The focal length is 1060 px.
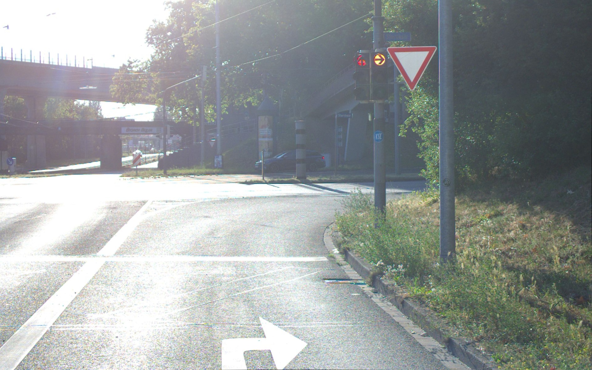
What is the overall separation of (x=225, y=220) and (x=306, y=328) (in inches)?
540

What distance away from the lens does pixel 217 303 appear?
1097 cm

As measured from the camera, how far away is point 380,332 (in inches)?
355

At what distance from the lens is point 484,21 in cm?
1992

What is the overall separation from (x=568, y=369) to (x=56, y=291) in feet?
21.3

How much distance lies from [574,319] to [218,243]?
9.35 meters

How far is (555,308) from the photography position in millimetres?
9408

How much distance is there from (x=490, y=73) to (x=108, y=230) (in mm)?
7654

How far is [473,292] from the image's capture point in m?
9.89

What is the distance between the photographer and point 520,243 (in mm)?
13844

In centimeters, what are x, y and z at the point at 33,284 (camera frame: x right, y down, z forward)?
(-295, 116, 1200)

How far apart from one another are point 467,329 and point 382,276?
370cm

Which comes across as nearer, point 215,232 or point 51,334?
point 51,334

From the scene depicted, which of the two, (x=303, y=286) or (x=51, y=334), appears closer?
(x=51, y=334)

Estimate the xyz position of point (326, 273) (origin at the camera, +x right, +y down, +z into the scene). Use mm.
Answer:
(419, 1159, 13389)

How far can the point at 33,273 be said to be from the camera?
517 inches

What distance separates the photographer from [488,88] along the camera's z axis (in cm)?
1963

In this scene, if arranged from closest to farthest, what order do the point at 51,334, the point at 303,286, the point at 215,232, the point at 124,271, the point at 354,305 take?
the point at 51,334 → the point at 354,305 → the point at 303,286 → the point at 124,271 → the point at 215,232

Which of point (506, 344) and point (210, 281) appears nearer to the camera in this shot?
point (506, 344)

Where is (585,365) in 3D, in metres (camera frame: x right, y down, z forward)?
(1.89, 1.19, 6.84)

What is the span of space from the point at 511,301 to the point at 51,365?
12.6ft

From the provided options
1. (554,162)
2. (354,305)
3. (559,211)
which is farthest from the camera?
(554,162)

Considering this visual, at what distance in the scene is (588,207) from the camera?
1453cm
